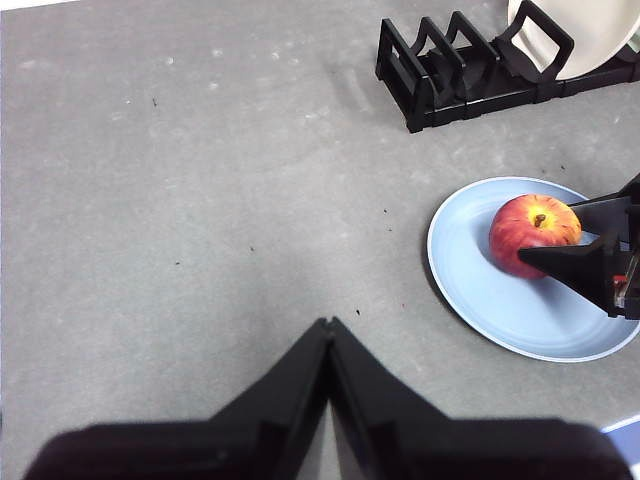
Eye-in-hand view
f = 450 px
In this image, which is closer: the spot at <423, 103> or the spot at <203, 317>? Answer: spot at <203, 317>
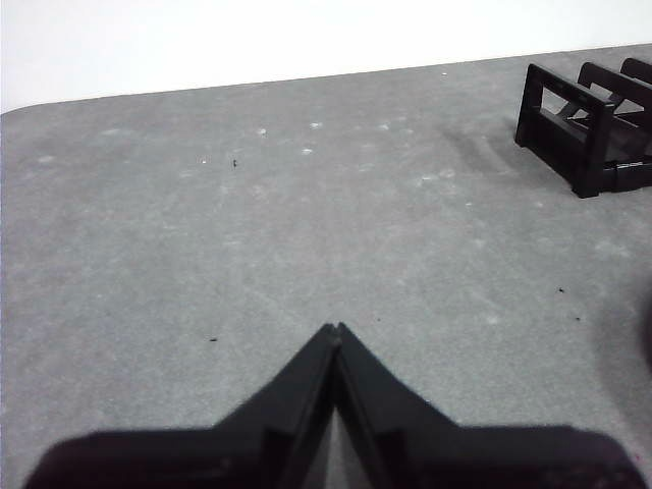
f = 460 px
In this image, which is closer: the spot at <291, 254> or the spot at <398, 171>? Answer: spot at <291, 254>
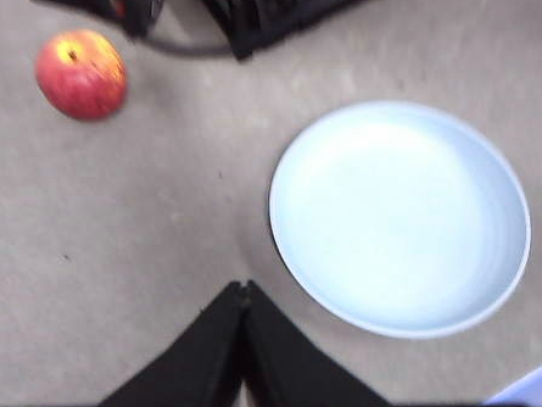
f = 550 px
In this image, which is closer: the spot at <133, 399> or the spot at <467, 401>? Answer: spot at <133, 399>
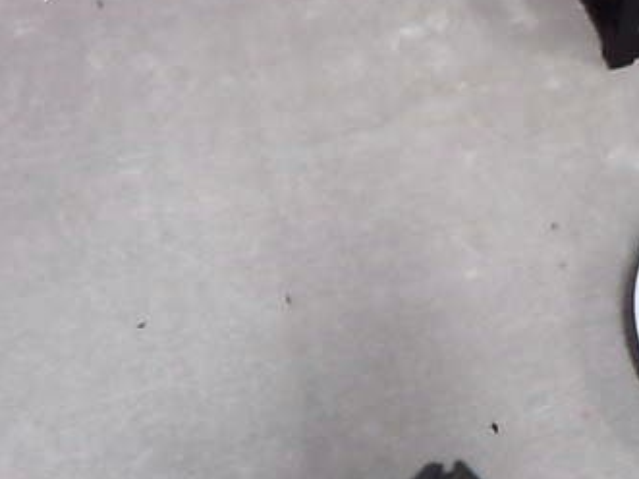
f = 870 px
In this image, which is closer: the spot at <427, 383> or the spot at <485, 145>? Answer: spot at <427, 383>
